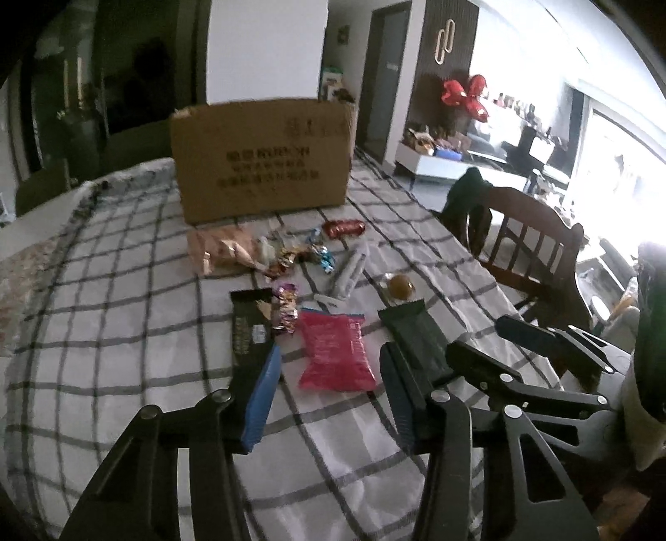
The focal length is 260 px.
- the pink pack seen at <337, 354> depth from viewpoint (cm): 18.2
- the black pack seen at <250, 329> ↔ the pink pack seen at <337, 354> distance (cm): 7.5
- farther one between the spot at <150, 162> and the spot at <174, 385>: spot at <150, 162>
- the spot at <307, 455> vs the black pack seen at <250, 329> farther: black pack seen at <250, 329>
- farther object (the spot at <462, 102> | the spot at <319, 313>): spot at <462, 102>
- viewer distance to the spot at <234, 400> (cm): 7.4
